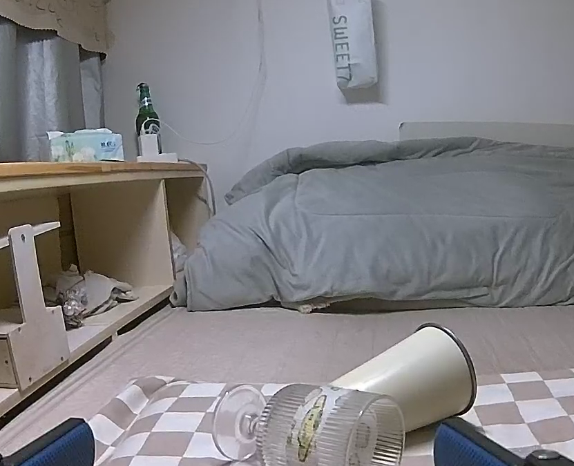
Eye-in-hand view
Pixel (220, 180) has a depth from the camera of one hundred forty-eight centimetres.
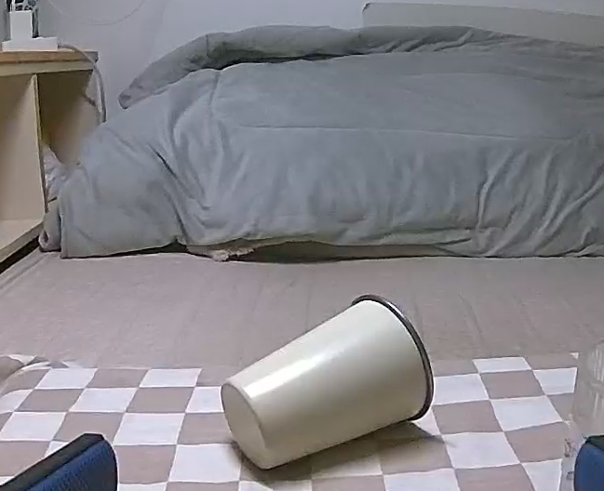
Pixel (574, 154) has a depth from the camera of one hundred seven centimetres.
